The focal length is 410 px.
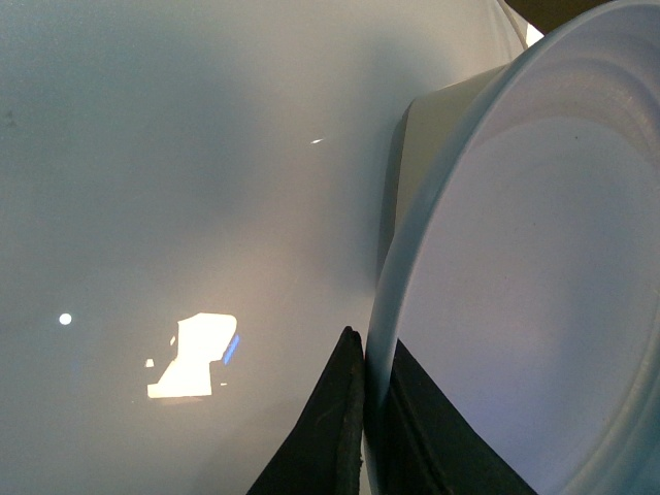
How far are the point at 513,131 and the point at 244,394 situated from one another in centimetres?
31.8

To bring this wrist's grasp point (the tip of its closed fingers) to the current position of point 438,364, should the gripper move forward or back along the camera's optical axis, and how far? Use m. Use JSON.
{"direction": "forward", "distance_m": 0.025}

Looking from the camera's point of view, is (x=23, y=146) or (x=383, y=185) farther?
(x=383, y=185)

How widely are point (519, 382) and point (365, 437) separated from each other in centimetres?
8.9

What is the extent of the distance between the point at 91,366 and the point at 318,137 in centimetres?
27.7

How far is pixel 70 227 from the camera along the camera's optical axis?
0.29 m

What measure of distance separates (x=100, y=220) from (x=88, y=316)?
0.229 ft

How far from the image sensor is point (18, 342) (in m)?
0.27

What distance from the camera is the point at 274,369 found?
38.3cm

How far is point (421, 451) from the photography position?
0.212 ft

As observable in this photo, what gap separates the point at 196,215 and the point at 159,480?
213 millimetres

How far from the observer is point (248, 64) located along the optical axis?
0.36m

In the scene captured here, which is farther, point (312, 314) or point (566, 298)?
point (312, 314)

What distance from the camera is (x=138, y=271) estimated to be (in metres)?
0.31

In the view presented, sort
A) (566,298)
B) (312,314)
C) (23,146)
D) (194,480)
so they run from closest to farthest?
(566,298)
(23,146)
(194,480)
(312,314)

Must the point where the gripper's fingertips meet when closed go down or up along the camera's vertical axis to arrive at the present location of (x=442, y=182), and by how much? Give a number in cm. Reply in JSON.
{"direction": "up", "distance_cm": 3.6}

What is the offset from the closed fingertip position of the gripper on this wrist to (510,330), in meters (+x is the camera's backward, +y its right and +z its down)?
(-0.041, 0.054, 0.006)

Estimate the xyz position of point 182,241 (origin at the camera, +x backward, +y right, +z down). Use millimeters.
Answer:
(-333, -120, -9)

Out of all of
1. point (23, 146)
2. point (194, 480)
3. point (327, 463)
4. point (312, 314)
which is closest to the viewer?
point (327, 463)

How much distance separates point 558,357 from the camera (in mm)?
163

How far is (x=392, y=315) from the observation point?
8.5 cm

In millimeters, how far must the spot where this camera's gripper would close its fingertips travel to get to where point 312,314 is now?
309

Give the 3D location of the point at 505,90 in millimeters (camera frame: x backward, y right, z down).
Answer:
(-86, 37, -34)

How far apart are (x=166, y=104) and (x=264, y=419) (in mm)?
284

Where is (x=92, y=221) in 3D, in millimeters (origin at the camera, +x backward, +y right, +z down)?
(-295, -171, -23)

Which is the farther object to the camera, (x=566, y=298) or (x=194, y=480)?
(x=194, y=480)

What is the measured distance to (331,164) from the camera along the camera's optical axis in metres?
0.42
